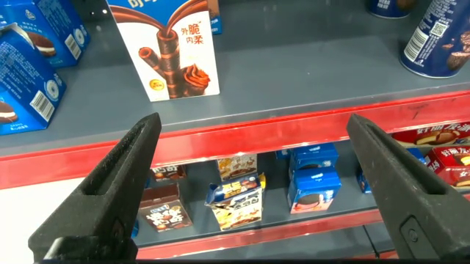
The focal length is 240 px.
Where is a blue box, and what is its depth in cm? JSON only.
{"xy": [31, 83], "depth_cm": 24.3}
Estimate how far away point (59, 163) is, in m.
0.239
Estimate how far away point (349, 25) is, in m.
0.337
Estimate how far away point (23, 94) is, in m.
0.231
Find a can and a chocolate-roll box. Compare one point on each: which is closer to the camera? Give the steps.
Can: pixel (435, 55), depth ≈ 23.1 cm
Chocolate-roll box: pixel (164, 26), depth ≈ 20.8 cm
Comparison: 20.8 < 23.1
Closer: chocolate-roll box
